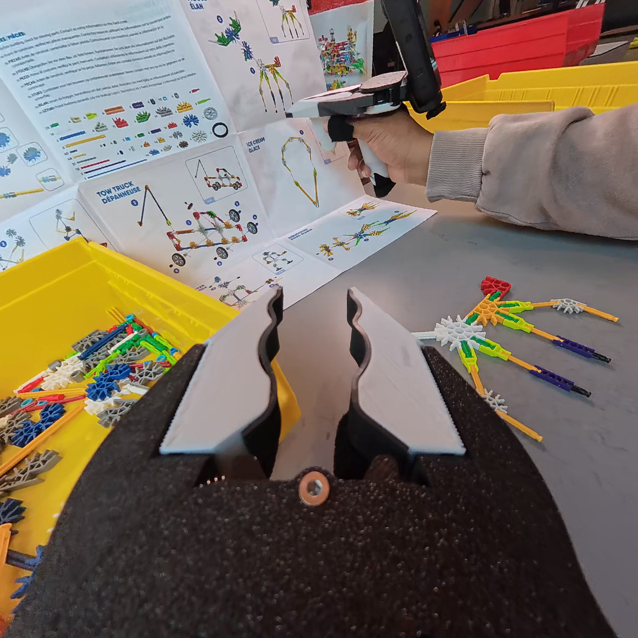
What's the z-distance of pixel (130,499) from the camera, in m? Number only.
0.054
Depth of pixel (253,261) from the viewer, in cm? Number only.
38.6
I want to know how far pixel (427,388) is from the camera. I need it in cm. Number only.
7.9
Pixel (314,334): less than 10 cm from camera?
No
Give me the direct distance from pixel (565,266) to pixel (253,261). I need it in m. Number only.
0.358
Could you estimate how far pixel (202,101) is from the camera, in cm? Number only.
31.7
